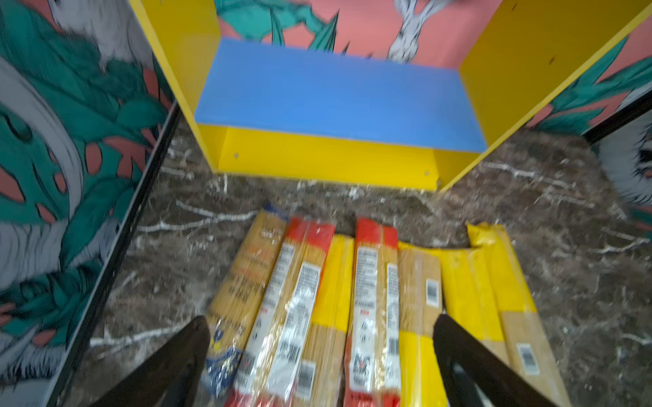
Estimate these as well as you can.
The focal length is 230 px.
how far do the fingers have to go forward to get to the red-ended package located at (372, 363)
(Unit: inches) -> 5.1 inches from the fingertips.
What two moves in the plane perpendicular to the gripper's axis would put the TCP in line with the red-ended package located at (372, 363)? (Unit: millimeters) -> It's 75 millimeters to the right and 260 millimeters down in the gripper's frame.
